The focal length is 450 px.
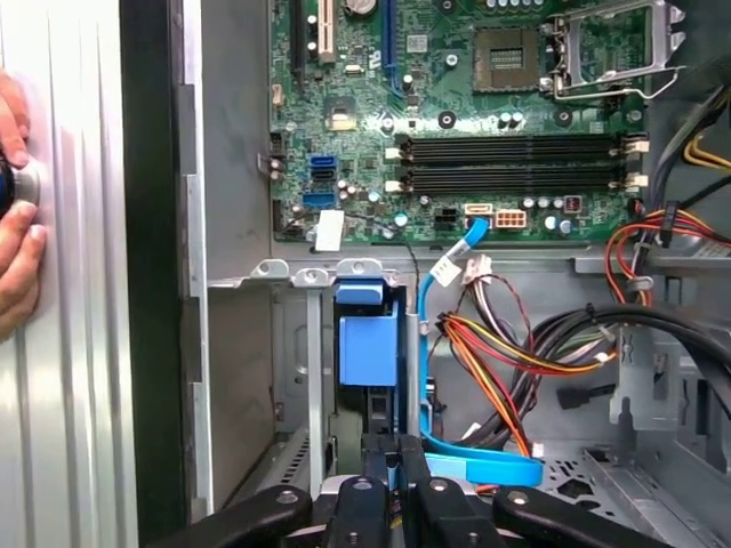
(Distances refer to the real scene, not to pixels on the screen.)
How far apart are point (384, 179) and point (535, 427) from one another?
204mm

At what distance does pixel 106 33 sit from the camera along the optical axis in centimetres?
33.7

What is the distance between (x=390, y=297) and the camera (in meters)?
0.177

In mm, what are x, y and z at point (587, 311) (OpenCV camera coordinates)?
(127, 18, 257)

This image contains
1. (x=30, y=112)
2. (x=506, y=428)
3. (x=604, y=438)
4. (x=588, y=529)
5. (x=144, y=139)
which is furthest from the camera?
(x=30, y=112)

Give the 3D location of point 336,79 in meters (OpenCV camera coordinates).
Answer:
(-0.020, -0.136, 0.304)

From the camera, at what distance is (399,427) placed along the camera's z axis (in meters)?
0.180

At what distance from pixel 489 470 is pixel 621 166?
0.675ft

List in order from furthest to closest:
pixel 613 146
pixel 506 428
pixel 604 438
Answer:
1. pixel 604 438
2. pixel 613 146
3. pixel 506 428

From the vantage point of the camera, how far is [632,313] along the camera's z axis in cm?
24.3

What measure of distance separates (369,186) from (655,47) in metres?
0.188

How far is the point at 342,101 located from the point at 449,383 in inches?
8.24

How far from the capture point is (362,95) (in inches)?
11.90

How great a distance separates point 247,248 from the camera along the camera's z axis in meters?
0.277

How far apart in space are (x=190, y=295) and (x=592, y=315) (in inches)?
8.50

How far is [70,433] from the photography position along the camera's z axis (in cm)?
35.7

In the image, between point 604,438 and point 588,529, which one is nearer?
point 588,529

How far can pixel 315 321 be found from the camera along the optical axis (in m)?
0.174

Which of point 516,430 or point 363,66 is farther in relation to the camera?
point 363,66

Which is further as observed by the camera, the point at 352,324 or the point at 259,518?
the point at 352,324

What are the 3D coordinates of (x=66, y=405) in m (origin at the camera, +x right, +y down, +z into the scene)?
(-0.239, 0.100, 0.357)

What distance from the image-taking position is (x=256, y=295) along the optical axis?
11.61 inches

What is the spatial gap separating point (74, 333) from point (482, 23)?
0.376m
